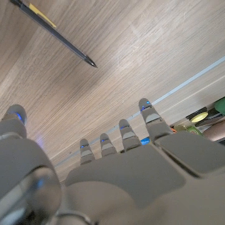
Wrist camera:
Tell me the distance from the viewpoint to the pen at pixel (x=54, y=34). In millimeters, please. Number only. 169
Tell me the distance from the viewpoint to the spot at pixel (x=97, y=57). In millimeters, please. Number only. 230
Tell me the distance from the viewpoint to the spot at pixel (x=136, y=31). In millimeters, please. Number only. 226
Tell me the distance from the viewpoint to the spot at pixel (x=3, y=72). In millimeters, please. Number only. 176
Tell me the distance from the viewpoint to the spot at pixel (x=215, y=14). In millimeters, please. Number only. 269
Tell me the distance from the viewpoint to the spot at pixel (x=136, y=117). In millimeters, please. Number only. 478
